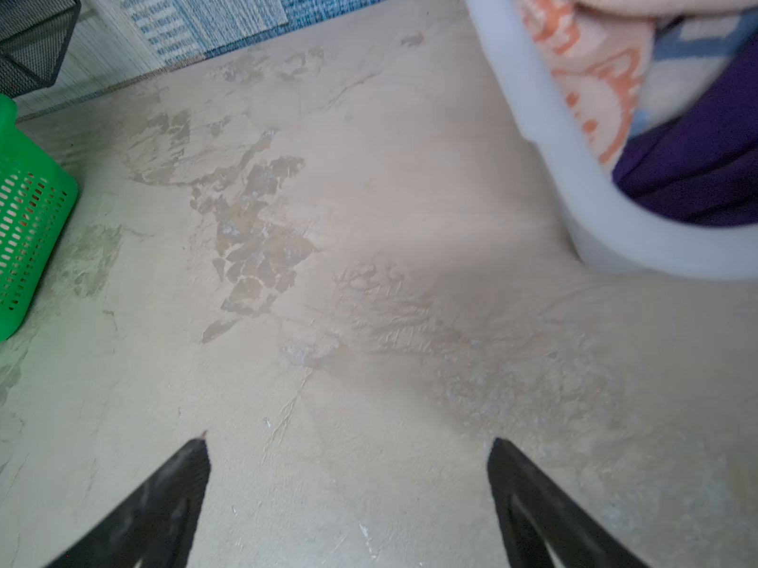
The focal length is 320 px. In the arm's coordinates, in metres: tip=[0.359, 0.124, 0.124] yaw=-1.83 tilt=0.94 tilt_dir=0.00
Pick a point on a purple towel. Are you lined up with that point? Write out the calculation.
Purple towel: at (718, 168)
Spot straight below the gripper: (406, 449)
Offset right in the image ≈ 0.155 m
Offset up in the image ≈ 0.105 m
Image right, in the arm's axes = (cos(yaw), sin(yaw)) = (cos(-1.83), sin(-1.83)) = (-0.256, -0.967)
Image up, in the arm's axes = (-sin(yaw), cos(yaw)) = (0.967, -0.256)
Move = offset right × image right + offset up × image up = 0.155 × (-0.256, -0.967) + 0.105 × (0.967, -0.256) = (0.062, -0.177) m
Target = tip + move = (0.359, 0.124) + (0.062, -0.177) = (0.421, -0.053) m
Length of the move = √(0.062² + (-0.177)²) = 0.188 m
Lined up (within 0.02 m)? 0.188 ≥ 0.02, so no
